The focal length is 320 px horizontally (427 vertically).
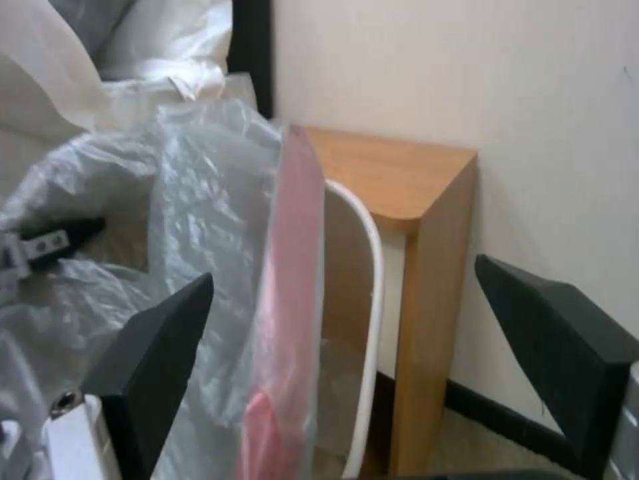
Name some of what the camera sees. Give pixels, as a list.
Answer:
- trash can (363, 267)

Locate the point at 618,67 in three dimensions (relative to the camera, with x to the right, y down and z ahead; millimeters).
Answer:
(418, -183, 446)

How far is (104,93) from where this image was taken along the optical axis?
43.3 cm

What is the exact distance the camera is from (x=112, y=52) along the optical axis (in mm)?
612

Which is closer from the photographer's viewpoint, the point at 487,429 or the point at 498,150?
the point at 498,150

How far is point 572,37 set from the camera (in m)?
0.467

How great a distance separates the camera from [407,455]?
1.770ft

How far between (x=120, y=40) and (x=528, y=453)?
1.012 meters

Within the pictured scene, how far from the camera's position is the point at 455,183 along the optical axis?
467mm

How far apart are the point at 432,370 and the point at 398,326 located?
0.754 feet

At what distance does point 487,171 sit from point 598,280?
0.217 metres

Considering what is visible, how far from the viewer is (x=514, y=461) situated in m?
0.633

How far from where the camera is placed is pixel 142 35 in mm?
611

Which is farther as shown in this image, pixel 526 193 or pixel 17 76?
pixel 526 193

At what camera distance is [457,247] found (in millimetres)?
559

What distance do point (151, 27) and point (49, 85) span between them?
0.315 metres

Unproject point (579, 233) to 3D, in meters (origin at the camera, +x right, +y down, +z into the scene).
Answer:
(0.425, -0.010, 0.521)

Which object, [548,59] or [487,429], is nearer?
[548,59]
